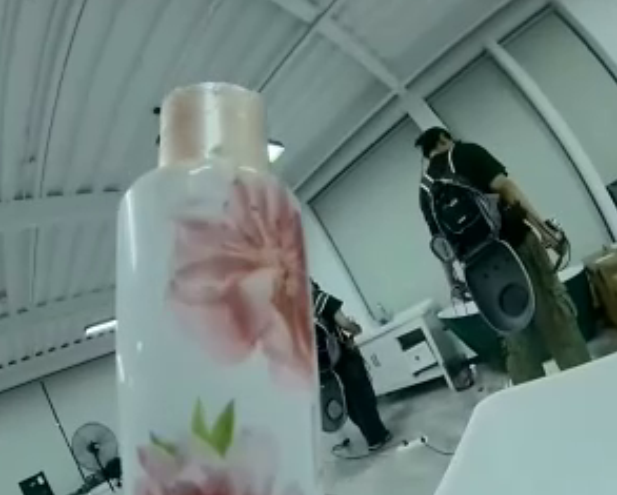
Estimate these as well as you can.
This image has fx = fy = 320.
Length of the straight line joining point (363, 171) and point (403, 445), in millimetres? 2981 millimetres
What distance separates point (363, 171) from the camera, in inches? 155.7 inches
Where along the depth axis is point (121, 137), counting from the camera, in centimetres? 217.4 centimetres
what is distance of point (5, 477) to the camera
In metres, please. 2.497 metres
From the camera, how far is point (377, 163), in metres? 3.849 metres
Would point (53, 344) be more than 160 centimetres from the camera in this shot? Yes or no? Yes
